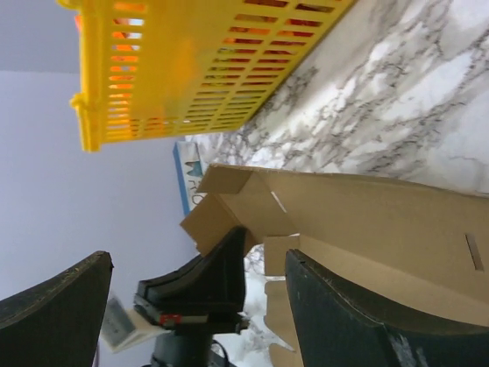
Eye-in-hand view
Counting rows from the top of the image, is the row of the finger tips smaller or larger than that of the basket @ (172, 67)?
The row number is larger for the finger tips.
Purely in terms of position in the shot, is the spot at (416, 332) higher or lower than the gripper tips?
The spot at (416, 332) is lower in the shot.
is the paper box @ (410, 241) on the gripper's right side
Yep
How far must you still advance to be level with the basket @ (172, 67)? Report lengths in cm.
For the fingertips to be even with the basket @ (172, 67), the arm must advance 24.8cm.
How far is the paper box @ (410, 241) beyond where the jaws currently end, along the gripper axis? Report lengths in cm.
The along-axis distance from the fingertips to the paper box @ (410, 241) works out to 5.4cm.
